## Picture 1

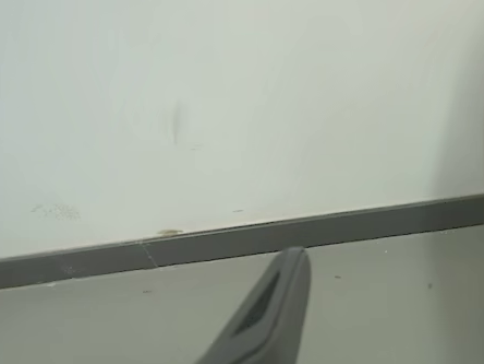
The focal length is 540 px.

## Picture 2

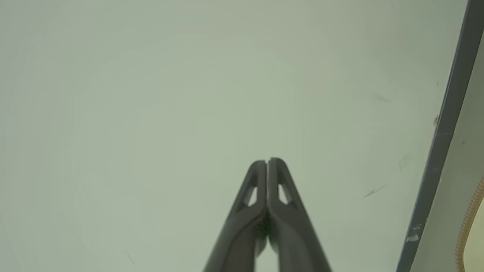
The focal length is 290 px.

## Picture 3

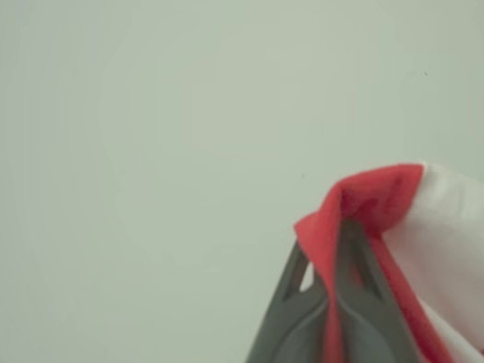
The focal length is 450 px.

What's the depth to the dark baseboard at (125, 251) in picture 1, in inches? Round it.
26 inches

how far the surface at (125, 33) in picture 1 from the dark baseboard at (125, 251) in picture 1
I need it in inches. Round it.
11 inches

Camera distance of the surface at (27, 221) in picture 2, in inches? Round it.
25 inches

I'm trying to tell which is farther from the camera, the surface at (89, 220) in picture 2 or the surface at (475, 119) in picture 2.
the surface at (89, 220) in picture 2

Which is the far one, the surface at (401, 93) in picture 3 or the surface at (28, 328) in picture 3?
the surface at (401, 93) in picture 3

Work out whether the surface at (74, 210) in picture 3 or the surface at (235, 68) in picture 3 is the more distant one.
the surface at (235, 68) in picture 3

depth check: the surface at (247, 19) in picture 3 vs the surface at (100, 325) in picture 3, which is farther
the surface at (247, 19) in picture 3

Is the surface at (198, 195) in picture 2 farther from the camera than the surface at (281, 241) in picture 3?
yes

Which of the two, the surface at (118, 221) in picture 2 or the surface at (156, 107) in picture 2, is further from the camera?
the surface at (118, 221) in picture 2

